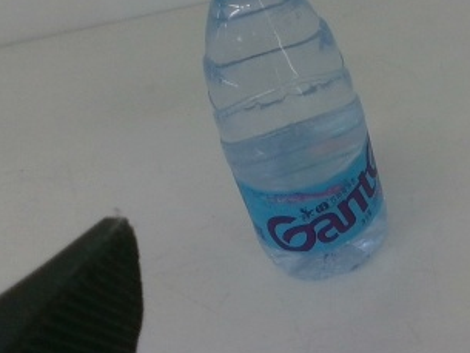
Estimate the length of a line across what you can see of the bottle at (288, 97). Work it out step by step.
Actual size ≈ 6.1 cm
Edges: (214, 119), (352, 80)
Apparent size = √((352 - 214)² + (119 - 80)²) = 143 px
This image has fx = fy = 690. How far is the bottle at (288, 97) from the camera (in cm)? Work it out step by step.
Distance = focal length × actual size / apparent size = 690 × 6.1 / 143 = 29.4 cm
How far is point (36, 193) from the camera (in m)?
0.44
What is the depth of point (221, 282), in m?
0.34
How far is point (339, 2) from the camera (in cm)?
59.0
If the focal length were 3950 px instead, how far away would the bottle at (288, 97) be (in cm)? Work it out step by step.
Distance = focal length × actual size / apparent size = 3950 × 6.1 / 143 = 168.5 cm
